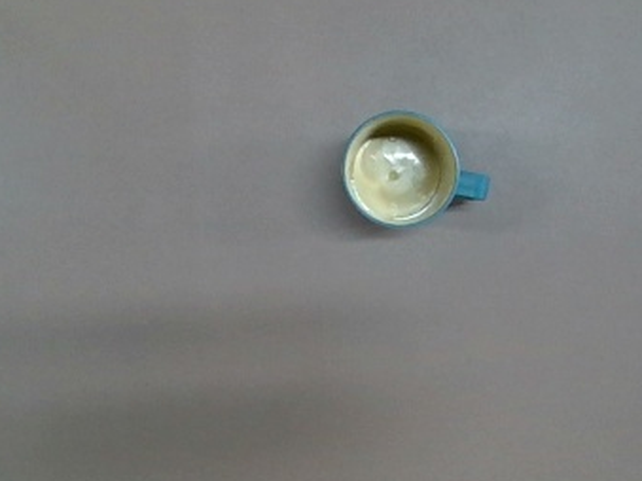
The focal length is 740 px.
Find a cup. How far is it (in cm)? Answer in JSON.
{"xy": [404, 173], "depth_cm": 58.1}
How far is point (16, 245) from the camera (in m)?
0.609
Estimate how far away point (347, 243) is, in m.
0.612
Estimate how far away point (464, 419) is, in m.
0.624
